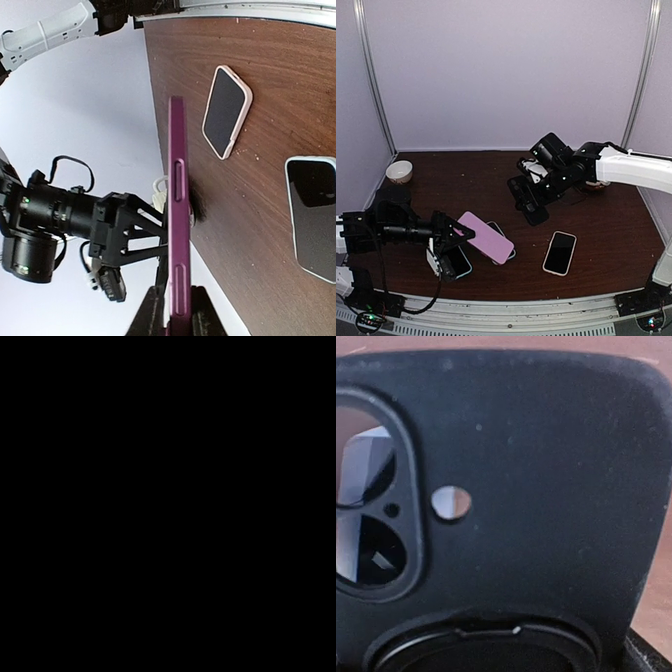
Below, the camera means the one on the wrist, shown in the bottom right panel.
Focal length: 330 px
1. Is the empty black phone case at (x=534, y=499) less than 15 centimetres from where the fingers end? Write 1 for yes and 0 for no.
1
